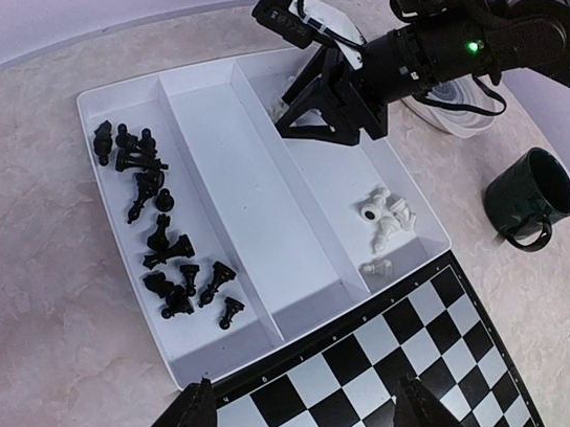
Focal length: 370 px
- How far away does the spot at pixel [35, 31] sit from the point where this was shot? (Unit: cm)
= 33.8
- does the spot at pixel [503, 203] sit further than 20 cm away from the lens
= Yep
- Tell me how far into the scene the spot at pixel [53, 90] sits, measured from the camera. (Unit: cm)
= 32.1
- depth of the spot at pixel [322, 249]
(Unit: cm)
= 32.1
